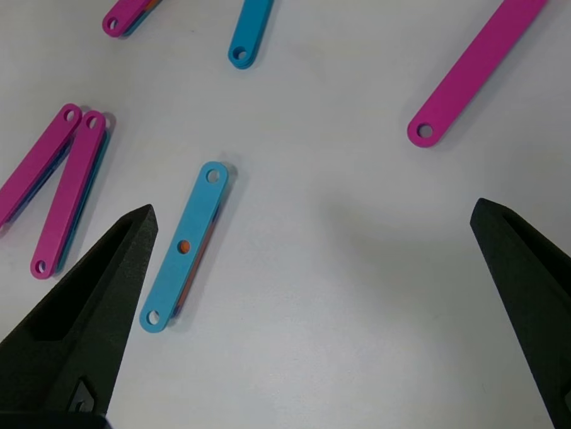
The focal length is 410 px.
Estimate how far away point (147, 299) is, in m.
0.270
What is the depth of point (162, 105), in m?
0.299
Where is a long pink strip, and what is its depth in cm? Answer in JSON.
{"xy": [91, 131], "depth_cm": 29.8}
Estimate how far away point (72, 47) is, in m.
0.327
